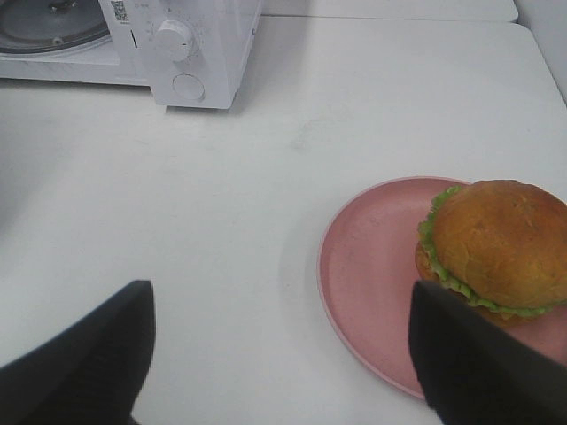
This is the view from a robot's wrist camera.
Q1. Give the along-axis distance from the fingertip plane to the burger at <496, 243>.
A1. 172 mm.

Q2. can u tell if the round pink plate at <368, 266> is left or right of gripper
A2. Right.

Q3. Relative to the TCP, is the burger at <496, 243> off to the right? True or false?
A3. True.

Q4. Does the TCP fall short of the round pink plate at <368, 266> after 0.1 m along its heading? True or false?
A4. True.

